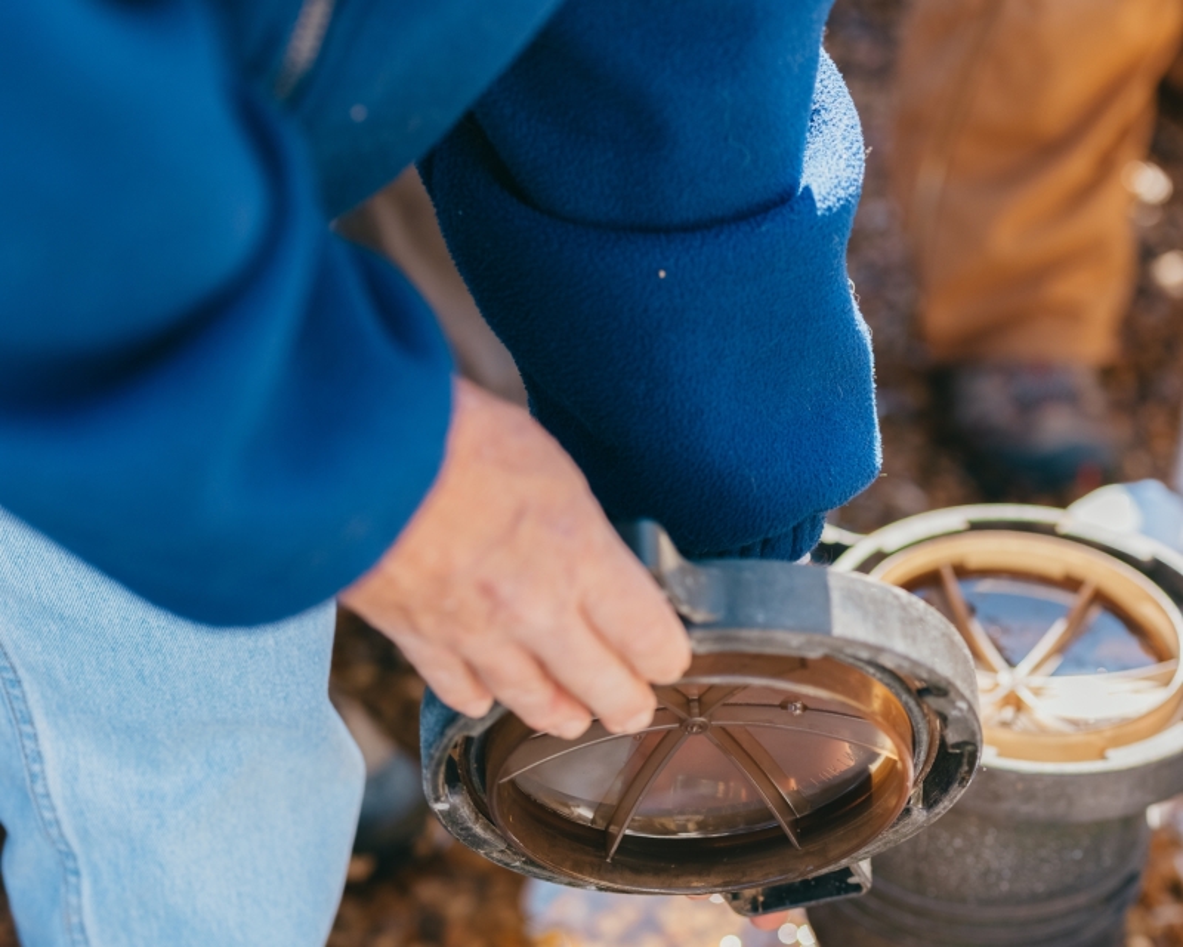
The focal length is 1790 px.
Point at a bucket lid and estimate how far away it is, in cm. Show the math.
Position in the image: (734, 745)
Edges: (445, 824), (973, 678)
Apparent size = √((973 − 445)² + (824 − 678)²) = 548 px
Actual size ≈ 17.7 cm
Depth = focal length × actual size / apparent size = 1790 × 17.7 / 548 = 57.8 cm
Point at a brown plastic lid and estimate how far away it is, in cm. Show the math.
Position in the image: (712, 779)
Edges: (490, 814), (910, 746)
Apparent size = √((910 − 490)² + (814 − 746)²) = 425 px
Actual size ≈ 14.3 cm
Depth = focal length × actual size / apparent size = 1790 × 14.3 / 425 = 60.2 cm
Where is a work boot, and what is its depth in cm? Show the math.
Position in the image: (1028, 423)
Edges: (935, 391), (1115, 453)
Apparent size = √((1115 − 935)² + (453 − 391)²) = 190 px
Actual size ≈ 13.0 cm
Depth = focal length × actual size / apparent size = 1790 × 13.0 / 190 = 122.5 cm
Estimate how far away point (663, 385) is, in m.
0.53
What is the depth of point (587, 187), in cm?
52.0
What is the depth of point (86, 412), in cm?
41.5
